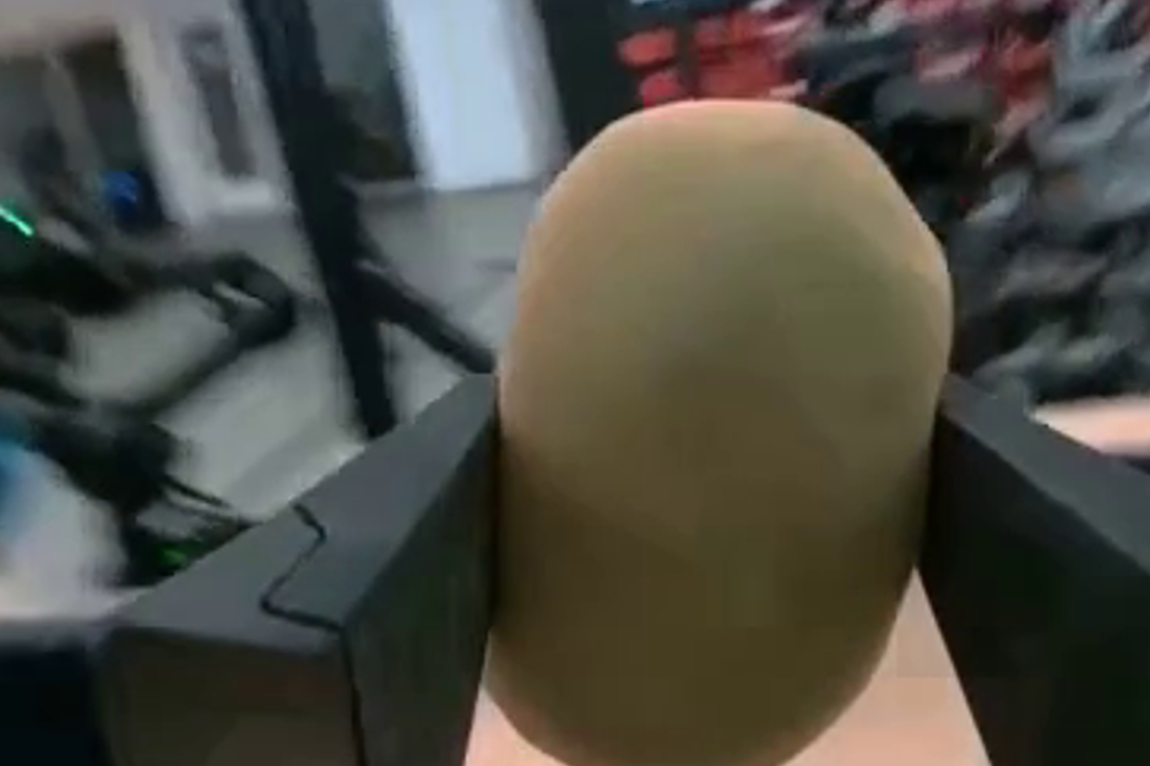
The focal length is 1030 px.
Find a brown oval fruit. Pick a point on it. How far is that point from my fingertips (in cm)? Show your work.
Where the fingertips would meet: pixel (697, 415), depth: about 10.9 cm
Brown oval fruit: pixel (730, 340), depth: about 8.4 cm
Forward = object depth - fingertip depth = 8.4 - 10.9 = -2.5 cm
Right of the fingertips: about 0.0 cm
Down from the fingertips: about -1.0 cm
Total distance = sqrt(forward^2 + right^2 + down^2) = sqrt((-2.5)^2 + 0.0^2 + (-1.0)^2) = 2.7 cm
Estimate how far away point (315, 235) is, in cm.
70.0
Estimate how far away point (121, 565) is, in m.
0.806
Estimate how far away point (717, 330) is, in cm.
8.4
